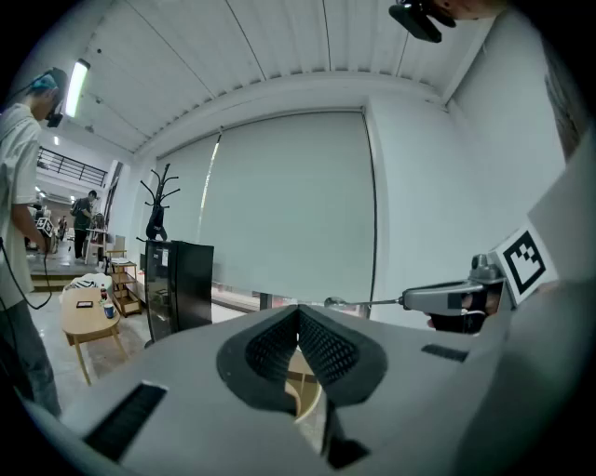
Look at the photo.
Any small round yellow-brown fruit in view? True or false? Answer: false
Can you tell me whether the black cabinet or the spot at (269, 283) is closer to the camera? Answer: the black cabinet
